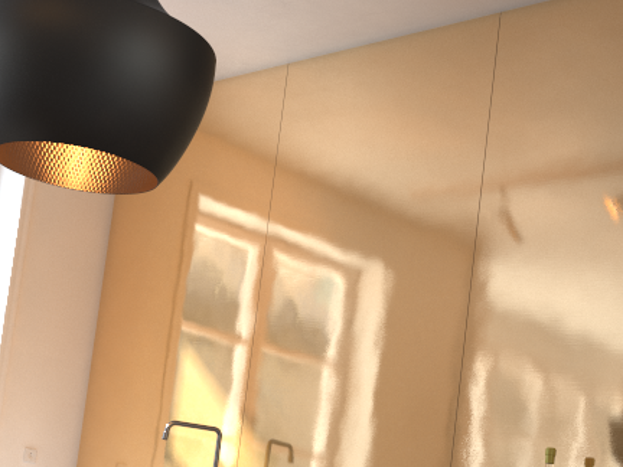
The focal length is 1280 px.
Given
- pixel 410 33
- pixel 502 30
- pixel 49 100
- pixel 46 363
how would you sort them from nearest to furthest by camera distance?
pixel 49 100 < pixel 502 30 < pixel 410 33 < pixel 46 363

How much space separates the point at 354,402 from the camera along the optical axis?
4.64 metres

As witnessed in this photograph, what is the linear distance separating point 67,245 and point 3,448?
949 millimetres

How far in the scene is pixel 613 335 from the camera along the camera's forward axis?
12.9ft

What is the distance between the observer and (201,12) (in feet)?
16.5

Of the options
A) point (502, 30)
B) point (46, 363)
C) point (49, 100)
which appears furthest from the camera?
point (46, 363)

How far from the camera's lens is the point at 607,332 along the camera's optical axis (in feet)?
13.0

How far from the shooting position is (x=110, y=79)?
2.07 meters

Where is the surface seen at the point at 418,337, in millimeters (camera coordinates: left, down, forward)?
(-379, 367, 4500)

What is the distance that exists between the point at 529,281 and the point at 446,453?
646 mm

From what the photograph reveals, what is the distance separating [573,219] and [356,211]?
39.1 inches

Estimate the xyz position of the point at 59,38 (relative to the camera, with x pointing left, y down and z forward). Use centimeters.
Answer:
(38, -29, 206)

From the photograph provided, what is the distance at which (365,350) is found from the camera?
4664mm

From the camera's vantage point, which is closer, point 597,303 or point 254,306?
point 597,303

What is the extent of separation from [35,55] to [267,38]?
3.16 metres

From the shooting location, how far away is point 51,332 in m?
5.70

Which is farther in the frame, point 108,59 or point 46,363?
point 46,363

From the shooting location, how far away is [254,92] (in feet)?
18.0

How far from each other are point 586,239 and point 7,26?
96.8 inches

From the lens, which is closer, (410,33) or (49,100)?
(49,100)

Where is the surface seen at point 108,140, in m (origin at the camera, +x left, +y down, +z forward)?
(0.32, -0.14, 2.09)

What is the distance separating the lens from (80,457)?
18.8ft

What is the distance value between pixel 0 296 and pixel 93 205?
2.05ft
